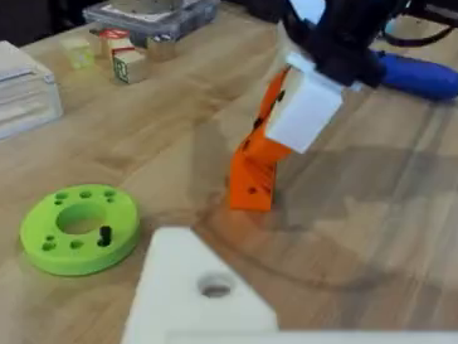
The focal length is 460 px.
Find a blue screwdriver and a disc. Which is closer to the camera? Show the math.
Blue screwdriver: pixel (422, 78), depth ≈ 61.5 cm
Disc: pixel (81, 223), depth ≈ 38.1 cm
Compare the depths: 38.1 < 61.5
Closer to the camera: disc
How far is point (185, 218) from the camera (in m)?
0.404
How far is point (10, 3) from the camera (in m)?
3.090
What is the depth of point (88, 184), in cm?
42.7
